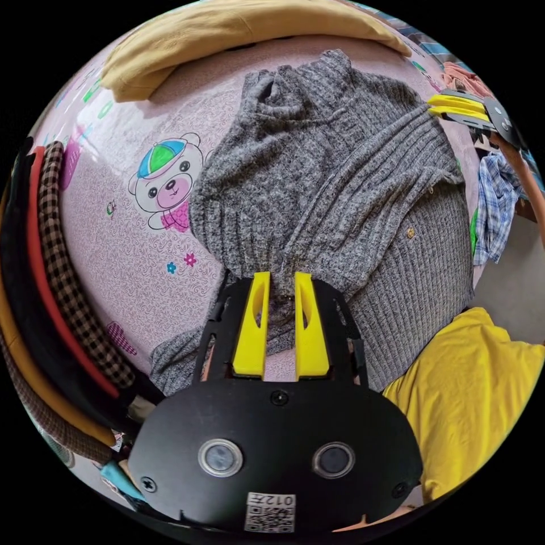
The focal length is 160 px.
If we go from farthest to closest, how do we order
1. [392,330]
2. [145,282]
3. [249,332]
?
[392,330] → [145,282] → [249,332]

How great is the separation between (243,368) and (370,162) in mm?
245

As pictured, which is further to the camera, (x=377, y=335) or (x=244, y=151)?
(x=377, y=335)

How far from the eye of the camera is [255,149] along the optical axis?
0.135 metres

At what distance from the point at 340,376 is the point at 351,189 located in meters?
0.194

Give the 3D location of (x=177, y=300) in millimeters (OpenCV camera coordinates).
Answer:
(-133, 31, 196)

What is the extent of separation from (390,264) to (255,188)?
216 mm

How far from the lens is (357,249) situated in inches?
7.41

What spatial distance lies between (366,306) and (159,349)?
13.40 inches

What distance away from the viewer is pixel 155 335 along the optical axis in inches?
8.40

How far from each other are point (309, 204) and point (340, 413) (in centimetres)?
18.3

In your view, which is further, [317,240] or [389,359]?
[389,359]

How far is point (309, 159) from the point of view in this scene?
0.150 metres

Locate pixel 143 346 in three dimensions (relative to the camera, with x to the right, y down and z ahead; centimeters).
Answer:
(-24.4, 12.8, 22.1)

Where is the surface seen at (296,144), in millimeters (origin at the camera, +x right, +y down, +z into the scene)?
(25, -150, 142)

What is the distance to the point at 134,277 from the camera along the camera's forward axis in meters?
0.179

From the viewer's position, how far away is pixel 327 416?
0.132 feet

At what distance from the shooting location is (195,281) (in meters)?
0.189

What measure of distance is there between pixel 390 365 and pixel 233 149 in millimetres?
518

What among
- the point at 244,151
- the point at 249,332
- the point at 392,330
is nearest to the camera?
the point at 249,332

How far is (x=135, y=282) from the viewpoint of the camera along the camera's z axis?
7.14 inches

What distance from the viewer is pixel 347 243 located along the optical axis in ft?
0.616
